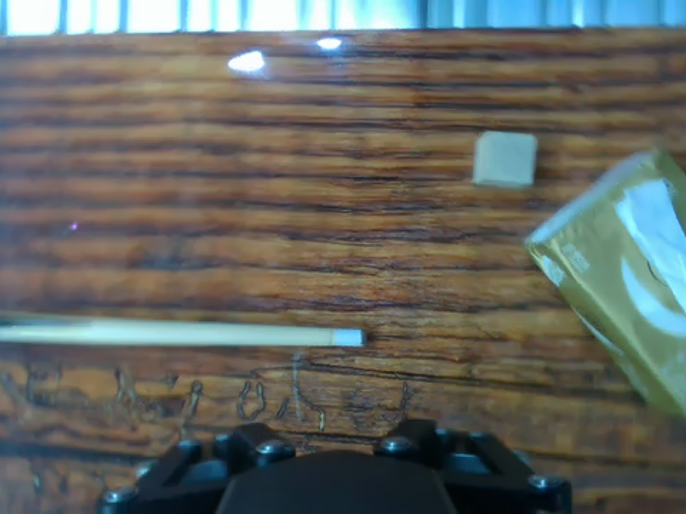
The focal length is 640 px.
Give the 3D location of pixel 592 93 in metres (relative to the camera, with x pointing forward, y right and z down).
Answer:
(0.431, 0.167, -0.109)

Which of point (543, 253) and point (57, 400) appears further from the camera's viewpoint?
point (57, 400)

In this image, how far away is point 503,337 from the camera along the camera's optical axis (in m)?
0.43

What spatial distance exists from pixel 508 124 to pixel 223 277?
8.49 inches

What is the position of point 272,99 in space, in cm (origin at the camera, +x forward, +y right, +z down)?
(43.0, -4.7, -10.5)

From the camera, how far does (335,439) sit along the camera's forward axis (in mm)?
430

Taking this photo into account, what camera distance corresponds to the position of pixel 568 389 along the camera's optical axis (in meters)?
0.43

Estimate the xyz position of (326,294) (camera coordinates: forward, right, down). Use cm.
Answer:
(43.0, -1.1, 2.5)

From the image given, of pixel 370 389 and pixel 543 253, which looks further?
pixel 370 389

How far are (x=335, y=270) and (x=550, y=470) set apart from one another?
19.5cm

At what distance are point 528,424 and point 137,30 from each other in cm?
36.8

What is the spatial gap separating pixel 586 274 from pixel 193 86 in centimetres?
27.7

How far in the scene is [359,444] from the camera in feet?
1.41

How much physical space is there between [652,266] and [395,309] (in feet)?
0.52

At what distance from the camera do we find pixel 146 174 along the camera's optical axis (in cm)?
42.9

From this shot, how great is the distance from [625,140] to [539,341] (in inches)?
5.75

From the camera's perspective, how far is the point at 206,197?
16.92 inches

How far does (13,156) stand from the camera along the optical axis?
1.406ft

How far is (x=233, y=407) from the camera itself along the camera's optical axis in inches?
16.91

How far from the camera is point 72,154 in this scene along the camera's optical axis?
42.9 cm

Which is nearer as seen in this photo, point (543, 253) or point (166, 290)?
point (543, 253)
